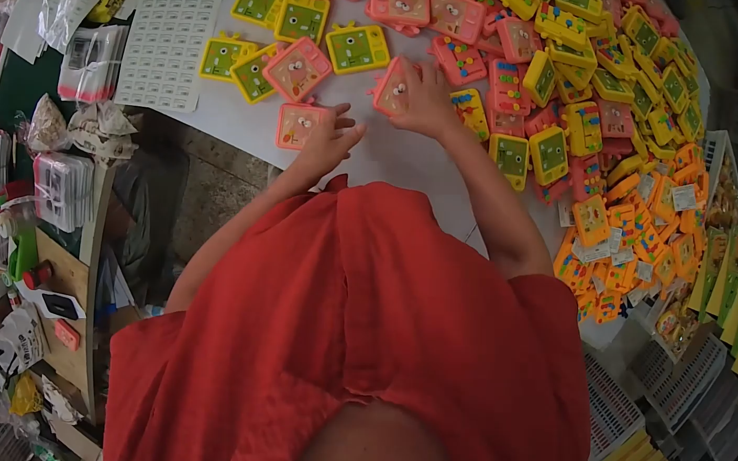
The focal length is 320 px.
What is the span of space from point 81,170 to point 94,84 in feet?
0.655

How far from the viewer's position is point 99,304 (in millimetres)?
844

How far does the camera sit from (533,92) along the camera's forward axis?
48.8 cm

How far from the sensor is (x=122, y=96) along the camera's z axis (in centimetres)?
49.8

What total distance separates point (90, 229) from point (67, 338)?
1.493ft

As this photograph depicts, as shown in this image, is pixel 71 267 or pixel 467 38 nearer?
pixel 467 38

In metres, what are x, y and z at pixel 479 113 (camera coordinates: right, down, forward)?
(0.220, -0.223, 0.567)

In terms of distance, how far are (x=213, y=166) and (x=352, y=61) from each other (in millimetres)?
954

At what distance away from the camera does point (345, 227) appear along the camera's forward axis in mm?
279

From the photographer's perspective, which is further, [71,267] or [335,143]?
[71,267]

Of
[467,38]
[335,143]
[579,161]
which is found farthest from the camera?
[579,161]

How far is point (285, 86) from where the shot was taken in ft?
1.589

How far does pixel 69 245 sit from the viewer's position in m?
0.589

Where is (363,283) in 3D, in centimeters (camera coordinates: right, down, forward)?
(-0.4, 4.0, 24.0)

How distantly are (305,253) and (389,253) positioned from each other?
6.8 cm

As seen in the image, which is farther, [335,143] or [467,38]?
[467,38]

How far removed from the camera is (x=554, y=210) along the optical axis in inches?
25.86

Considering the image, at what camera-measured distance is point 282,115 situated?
537 mm

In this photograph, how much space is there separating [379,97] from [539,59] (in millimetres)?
303

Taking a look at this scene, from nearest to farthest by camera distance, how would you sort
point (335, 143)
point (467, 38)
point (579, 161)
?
point (335, 143), point (467, 38), point (579, 161)

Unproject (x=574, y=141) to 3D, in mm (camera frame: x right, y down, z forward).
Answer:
(425, -176, 536)

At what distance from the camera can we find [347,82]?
0.552m

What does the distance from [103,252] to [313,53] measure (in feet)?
3.171
